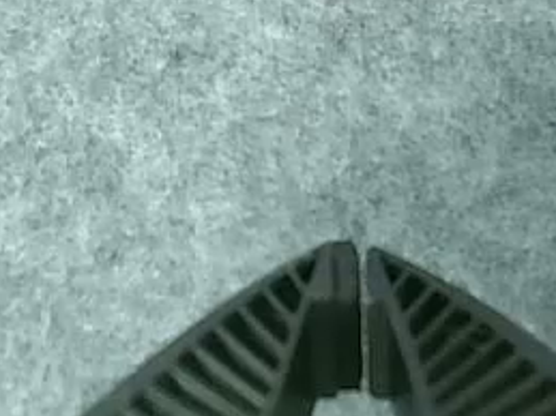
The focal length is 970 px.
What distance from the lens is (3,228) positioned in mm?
171

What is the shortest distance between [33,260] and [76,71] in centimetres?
3.3

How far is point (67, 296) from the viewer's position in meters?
0.169

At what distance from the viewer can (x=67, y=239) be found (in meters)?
0.170

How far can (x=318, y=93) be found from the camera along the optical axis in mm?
173

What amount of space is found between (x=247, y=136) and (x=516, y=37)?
0.173 ft

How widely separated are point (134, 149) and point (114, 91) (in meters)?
0.011

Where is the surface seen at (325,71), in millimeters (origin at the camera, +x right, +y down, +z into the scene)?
(8, -24, 174)

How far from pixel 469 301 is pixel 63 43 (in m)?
0.094

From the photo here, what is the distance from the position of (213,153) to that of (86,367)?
0.040 m

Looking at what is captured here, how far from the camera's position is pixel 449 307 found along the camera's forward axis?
114mm

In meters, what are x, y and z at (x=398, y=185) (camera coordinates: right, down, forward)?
(0.021, -0.004, 0.171)

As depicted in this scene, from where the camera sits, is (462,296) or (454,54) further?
(454,54)

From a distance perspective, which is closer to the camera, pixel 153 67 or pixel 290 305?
pixel 290 305

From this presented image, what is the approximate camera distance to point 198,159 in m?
0.172

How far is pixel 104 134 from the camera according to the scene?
17.3cm

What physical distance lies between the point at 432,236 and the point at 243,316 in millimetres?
63

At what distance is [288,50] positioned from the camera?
17.5 centimetres

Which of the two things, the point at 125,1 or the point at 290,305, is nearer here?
the point at 290,305

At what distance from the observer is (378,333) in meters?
0.119

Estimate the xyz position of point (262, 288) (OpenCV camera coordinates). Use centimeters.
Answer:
(-0.2, 1.0, 12.0)
